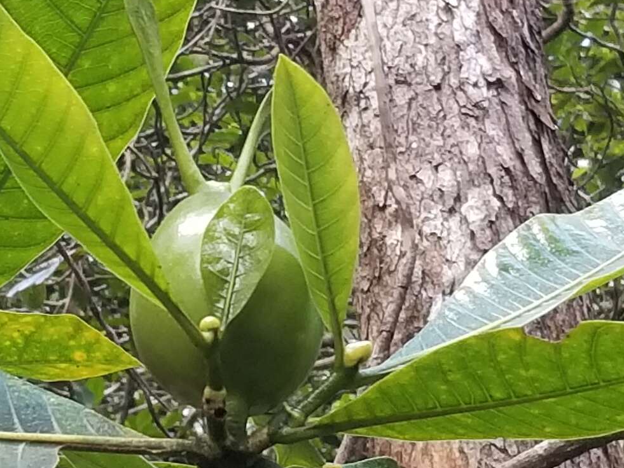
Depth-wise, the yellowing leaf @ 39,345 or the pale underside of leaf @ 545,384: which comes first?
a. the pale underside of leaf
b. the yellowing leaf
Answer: a
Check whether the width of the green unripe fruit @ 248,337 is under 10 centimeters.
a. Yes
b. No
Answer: a
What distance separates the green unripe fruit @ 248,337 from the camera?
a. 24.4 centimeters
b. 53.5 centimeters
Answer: b
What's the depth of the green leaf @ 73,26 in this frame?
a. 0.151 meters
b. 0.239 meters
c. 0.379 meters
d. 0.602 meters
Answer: d
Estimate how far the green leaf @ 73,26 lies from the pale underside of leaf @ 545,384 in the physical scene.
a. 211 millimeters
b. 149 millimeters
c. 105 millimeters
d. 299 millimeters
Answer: a
